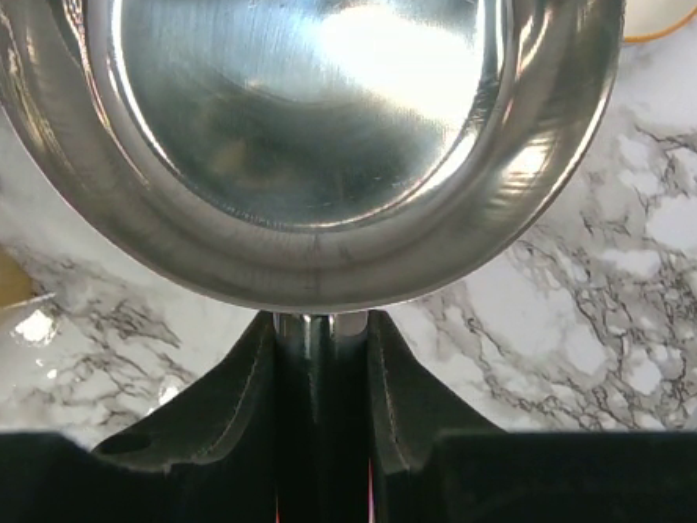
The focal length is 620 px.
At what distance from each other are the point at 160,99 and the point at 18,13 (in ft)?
0.094

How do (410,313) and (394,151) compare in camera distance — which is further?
(410,313)

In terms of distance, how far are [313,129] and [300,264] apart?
0.025 m

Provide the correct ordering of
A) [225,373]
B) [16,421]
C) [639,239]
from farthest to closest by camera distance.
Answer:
1. [639,239]
2. [16,421]
3. [225,373]

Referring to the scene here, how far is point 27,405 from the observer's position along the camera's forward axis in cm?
32.9

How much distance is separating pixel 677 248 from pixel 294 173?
0.345m

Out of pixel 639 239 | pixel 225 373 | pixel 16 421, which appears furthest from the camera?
pixel 639 239

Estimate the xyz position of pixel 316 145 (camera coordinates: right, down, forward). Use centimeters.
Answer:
(-0.6, -2.2, 11.4)

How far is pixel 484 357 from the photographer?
36.7 centimetres

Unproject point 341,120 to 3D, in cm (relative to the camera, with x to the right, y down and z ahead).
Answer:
(-0.1, -2.6, 11.4)

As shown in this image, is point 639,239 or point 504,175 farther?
point 639,239

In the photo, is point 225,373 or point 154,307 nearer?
point 225,373

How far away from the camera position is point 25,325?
1.072ft

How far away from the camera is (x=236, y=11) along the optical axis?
112mm

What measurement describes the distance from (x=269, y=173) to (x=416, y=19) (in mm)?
40

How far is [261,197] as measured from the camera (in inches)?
4.52

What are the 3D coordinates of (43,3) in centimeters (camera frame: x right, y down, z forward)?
(-5.5, -4.6, 10.9)

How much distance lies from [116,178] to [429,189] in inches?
2.24

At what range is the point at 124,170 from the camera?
0.111 m

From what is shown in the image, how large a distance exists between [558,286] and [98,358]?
0.876ft

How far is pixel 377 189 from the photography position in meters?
0.115

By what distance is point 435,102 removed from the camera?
115mm

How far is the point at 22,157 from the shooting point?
0.321 meters
